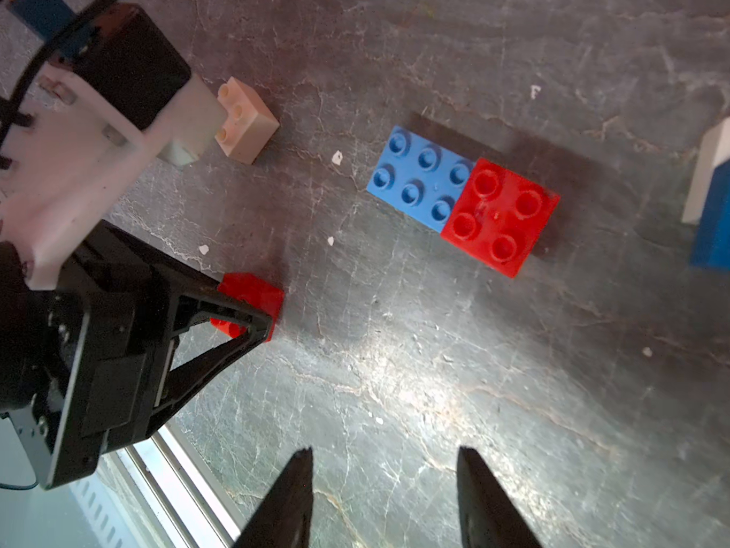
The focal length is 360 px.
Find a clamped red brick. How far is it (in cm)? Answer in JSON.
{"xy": [505, 206], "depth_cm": 13.1}
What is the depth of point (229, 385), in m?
0.24
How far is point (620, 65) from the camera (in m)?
0.15
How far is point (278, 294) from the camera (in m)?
0.22
